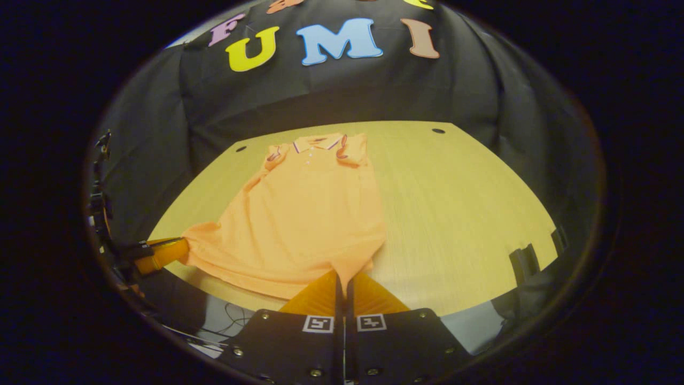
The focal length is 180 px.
How far off is the wooden table at 459,208 from whoever took this picture in mm? Number only. 251
Out of the spot at 443,216 and the spot at 378,306, which is closer in? spot at 378,306
How far away does the orange polo shirt at 304,219 sit from the point where this was shot in mm? Number only. 278
Check: the spot at 430,210 nearer than 400 mm to camera? Answer yes or no. Yes.
Which one's nearer, the spot at 321,232 or the spot at 419,122? spot at 321,232
Looking at this photo, would you say the spot at 477,217 is nearer to the camera than the spot at 419,136? Answer yes or no. Yes.
How far is the wooden table at 459,208 to the spot at 419,136 in mm? Number only. 358
